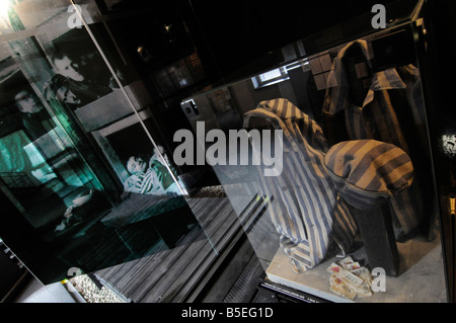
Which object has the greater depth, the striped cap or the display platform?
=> the display platform
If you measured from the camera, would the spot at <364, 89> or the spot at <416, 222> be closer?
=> the spot at <364, 89>
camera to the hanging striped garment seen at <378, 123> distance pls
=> 83.8 cm
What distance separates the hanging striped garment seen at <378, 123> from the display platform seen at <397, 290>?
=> 65.1 cm
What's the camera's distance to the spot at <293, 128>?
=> 96.1 cm
